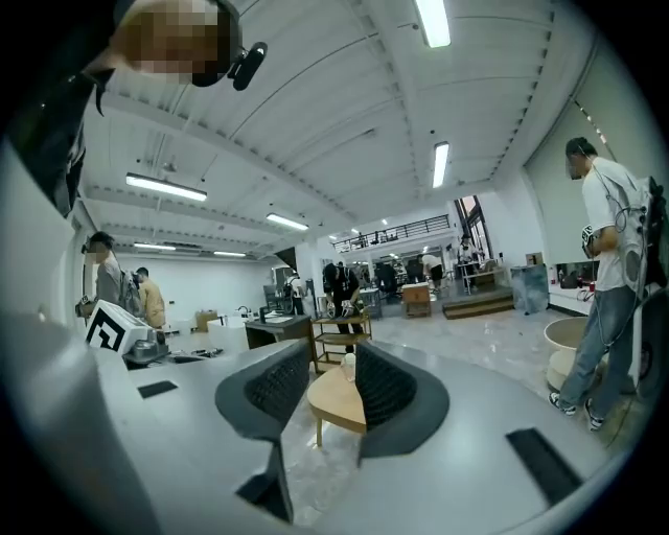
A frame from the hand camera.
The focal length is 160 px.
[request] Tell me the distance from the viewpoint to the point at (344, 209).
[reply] It's about 3.74 m away.
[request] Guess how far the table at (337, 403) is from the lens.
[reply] About 0.69 m from the camera.
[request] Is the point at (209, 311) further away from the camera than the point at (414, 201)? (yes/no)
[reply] yes
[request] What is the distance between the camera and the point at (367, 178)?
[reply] Roughly 2.61 m.
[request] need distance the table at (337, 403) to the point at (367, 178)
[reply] Straight line: 3.06 m.
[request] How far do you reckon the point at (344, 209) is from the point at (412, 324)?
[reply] Looks like 3.02 m.
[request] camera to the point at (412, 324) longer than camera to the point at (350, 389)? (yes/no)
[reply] yes
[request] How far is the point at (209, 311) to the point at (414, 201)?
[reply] roughly 6.87 m
